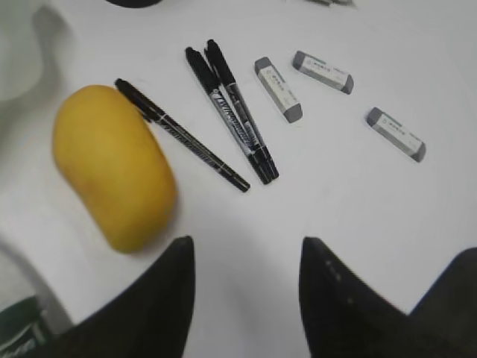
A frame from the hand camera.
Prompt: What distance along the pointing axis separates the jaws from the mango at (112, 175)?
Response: 109 mm

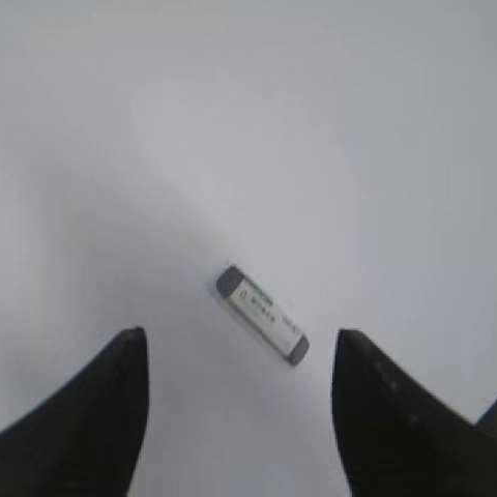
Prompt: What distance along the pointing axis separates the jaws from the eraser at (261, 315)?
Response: 136 mm

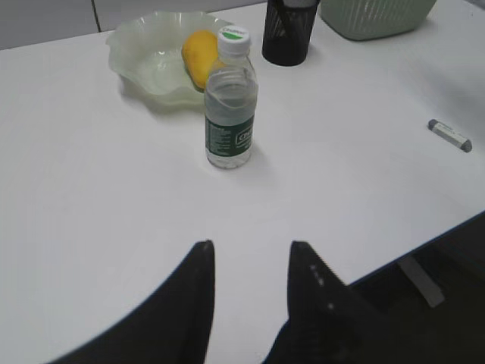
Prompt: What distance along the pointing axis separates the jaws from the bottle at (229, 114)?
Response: 287 mm

